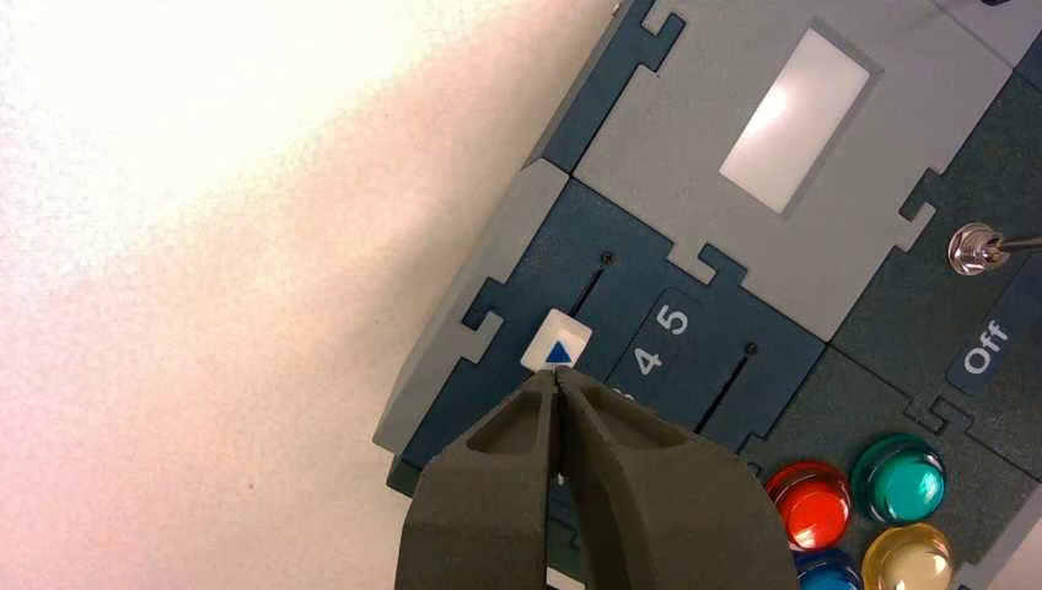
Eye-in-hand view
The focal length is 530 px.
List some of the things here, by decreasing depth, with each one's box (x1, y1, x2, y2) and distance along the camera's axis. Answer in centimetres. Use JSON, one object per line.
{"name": "yellow push button", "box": [861, 524, 954, 590], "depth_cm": 17.7}
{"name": "green push button", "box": [850, 434, 946, 525], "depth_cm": 17.1}
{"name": "red push button", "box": [766, 461, 852, 552], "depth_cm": 16.9}
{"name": "white rectangular light", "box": [720, 30, 870, 214], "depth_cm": 15.7}

